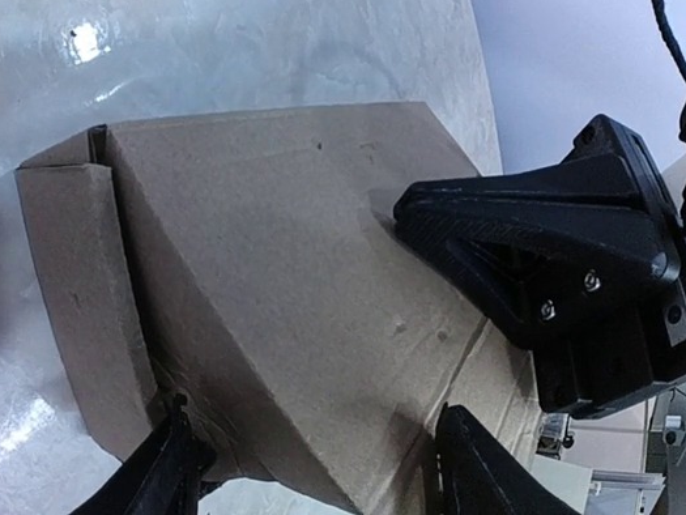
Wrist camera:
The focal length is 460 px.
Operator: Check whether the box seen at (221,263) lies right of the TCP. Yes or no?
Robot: No
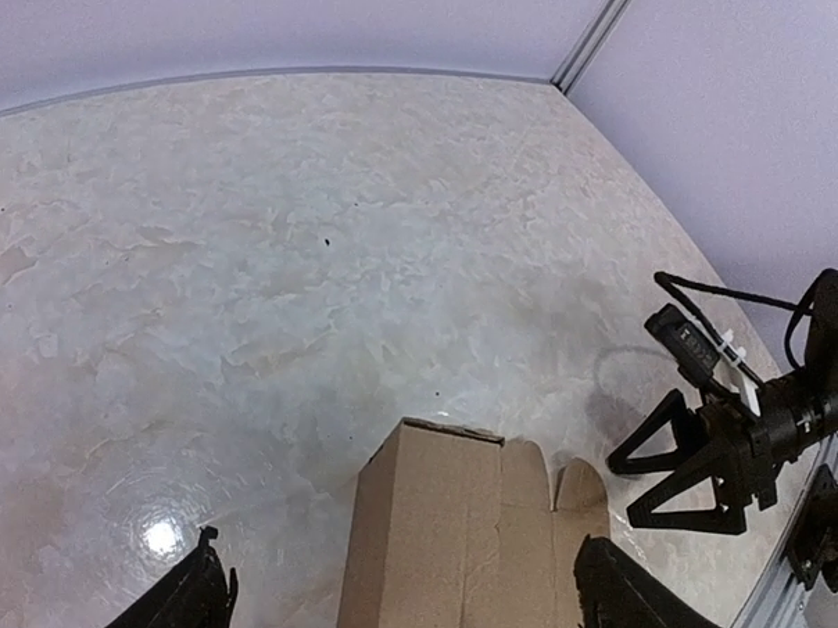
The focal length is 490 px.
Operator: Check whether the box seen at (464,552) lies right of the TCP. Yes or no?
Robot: Yes
